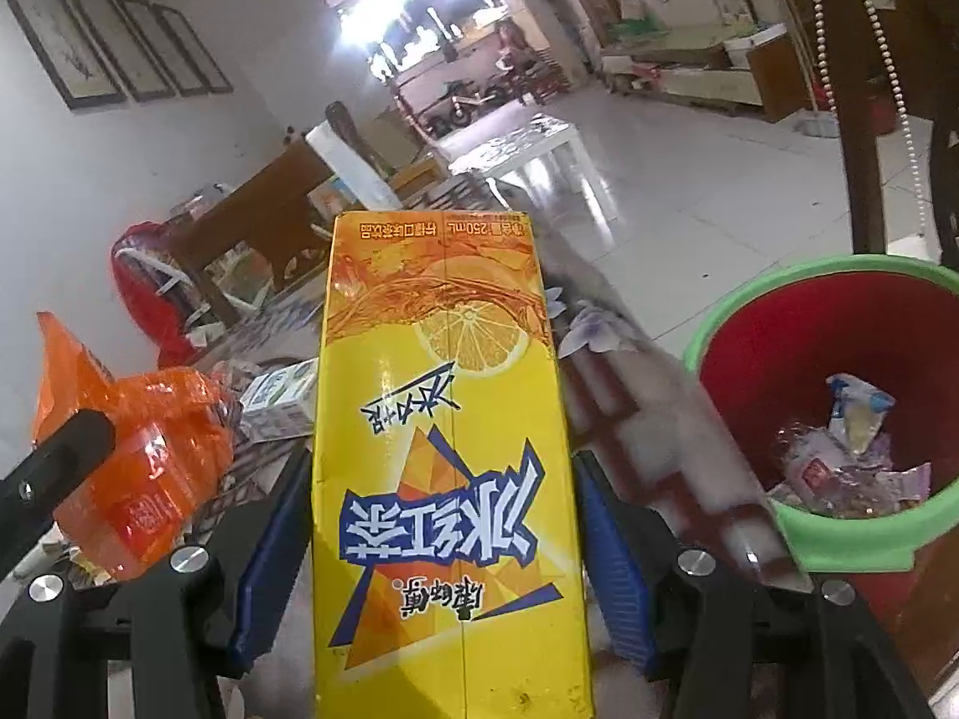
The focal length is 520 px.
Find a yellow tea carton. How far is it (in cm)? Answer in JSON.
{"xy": [451, 643], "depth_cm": 8.5}
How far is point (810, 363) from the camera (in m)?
0.353
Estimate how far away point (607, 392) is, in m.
0.250
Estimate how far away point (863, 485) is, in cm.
29.3
